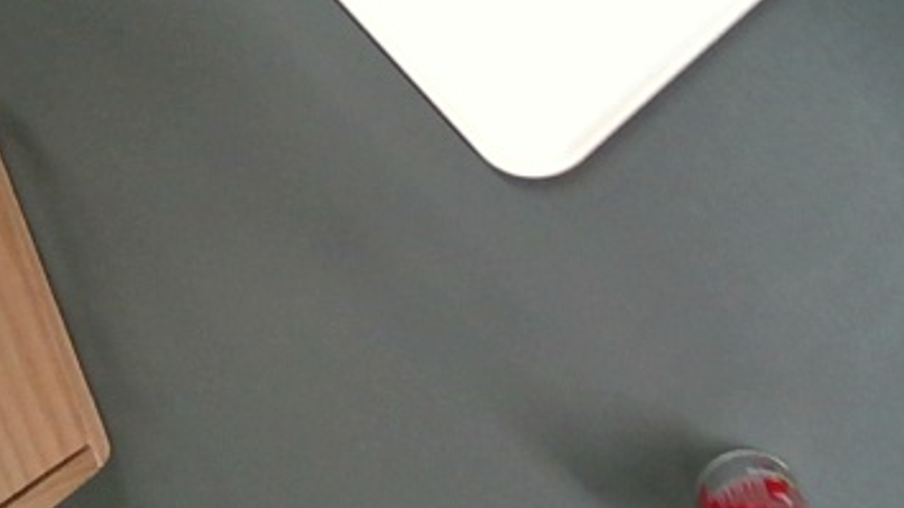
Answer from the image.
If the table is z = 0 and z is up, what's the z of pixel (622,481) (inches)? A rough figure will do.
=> roughly 0 inches
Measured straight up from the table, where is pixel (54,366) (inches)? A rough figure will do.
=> roughly 1 inch
